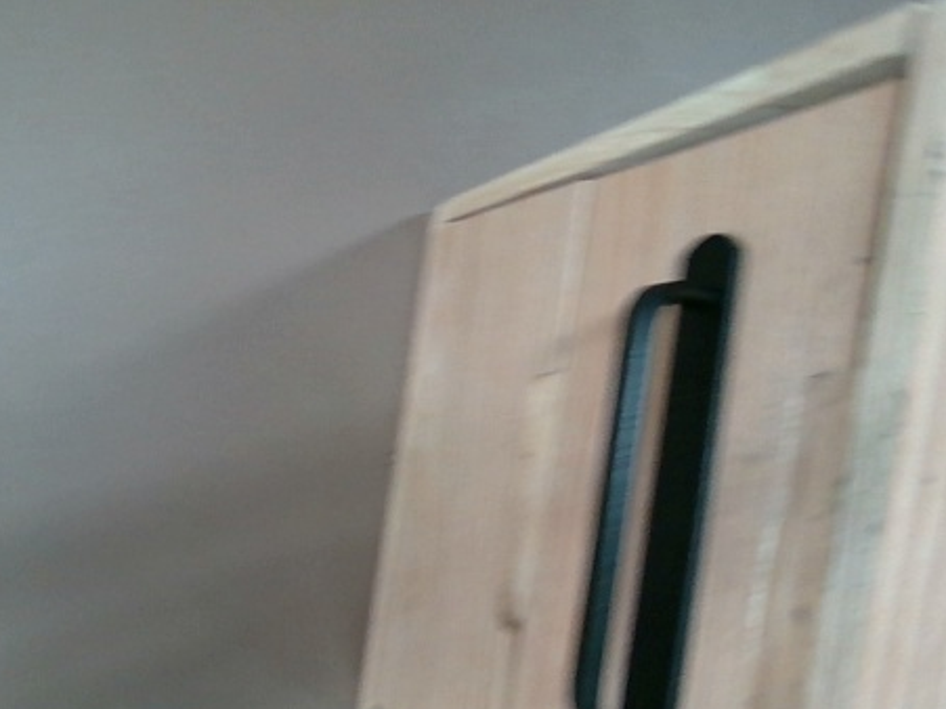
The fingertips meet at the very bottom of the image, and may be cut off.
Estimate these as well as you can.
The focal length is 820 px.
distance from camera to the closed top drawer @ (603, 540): 0.29 m
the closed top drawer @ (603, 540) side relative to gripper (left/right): right
